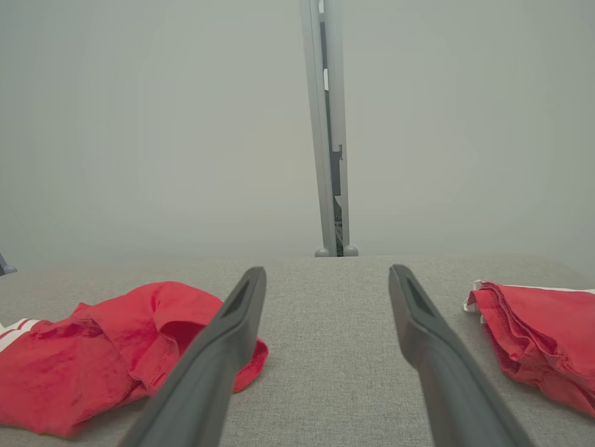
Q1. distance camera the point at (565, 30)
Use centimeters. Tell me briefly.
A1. Estimated at 55.4 cm.

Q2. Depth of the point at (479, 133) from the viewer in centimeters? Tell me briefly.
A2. That's 65.2 cm.

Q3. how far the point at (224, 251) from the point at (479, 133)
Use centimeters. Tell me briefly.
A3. About 68.9 cm apart.

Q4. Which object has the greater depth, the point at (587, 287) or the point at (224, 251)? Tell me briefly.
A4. My answer is the point at (224, 251).

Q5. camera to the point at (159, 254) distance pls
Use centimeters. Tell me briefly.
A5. Maybe 88.8 cm.

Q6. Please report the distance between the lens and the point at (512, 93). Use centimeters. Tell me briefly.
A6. The camera is 61.1 cm from the point at (512, 93).

